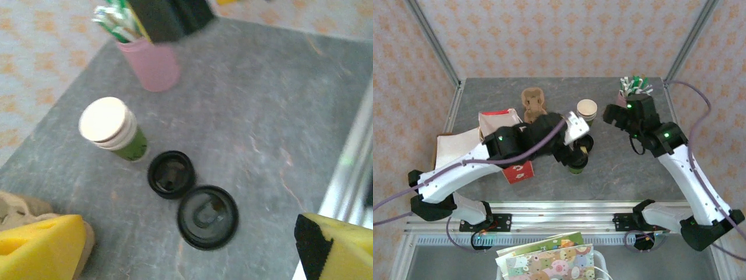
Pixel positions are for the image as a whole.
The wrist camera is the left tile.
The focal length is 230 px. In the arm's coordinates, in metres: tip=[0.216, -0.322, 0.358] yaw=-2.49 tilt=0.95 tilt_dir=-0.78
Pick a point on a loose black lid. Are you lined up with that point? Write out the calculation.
Loose black lid: pixel (171, 174)
Spot straight below the gripper: (227, 253)
Offset right in the picture ≈ -0.095 m
Offset up in the picture ≈ 0.139 m
Picture right, in the arm's axes = (cos(yaw), sin(yaw)) = (cos(-2.49), sin(-2.49)) = (-0.795, -0.606)
Picture up, in the arm's axes = (-sin(yaw), cos(yaw)) = (0.606, -0.795)
Move = offset right × picture right + offset up × picture up = -0.095 × (-0.795, -0.606) + 0.139 × (0.606, -0.795) = (0.160, -0.053) m
Goal = tip + move = (0.216, -0.322) + (0.160, -0.053) = (0.376, -0.375) m
Length of the move = √(0.160² + (-0.053)²) = 0.169 m
Lined up (within 0.02 m)? 0.169 ≥ 0.02, so no
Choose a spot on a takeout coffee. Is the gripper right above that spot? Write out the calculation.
Takeout coffee: pixel (132, 141)
Spot straight below the gripper: (227, 253)
Offset right in the picture ≈ -0.156 m
Offset up in the picture ≈ 0.187 m
Picture right, in the arm's axes = (cos(yaw), sin(yaw)) = (cos(-2.49), sin(-2.49)) = (-0.795, -0.606)
Picture up, in the arm's axes = (-sin(yaw), cos(yaw)) = (0.606, -0.795)
Move = offset right × picture right + offset up × picture up = -0.156 × (-0.795, -0.606) + 0.187 × (0.606, -0.795) = (0.237, -0.054) m
Goal = tip + move = (0.216, -0.322) + (0.237, -0.054) = (0.453, -0.376) m
Length of the move = √(0.237² + (-0.054)²) = 0.243 m
Lined up (within 0.02 m)? 0.243 ≥ 0.02, so no
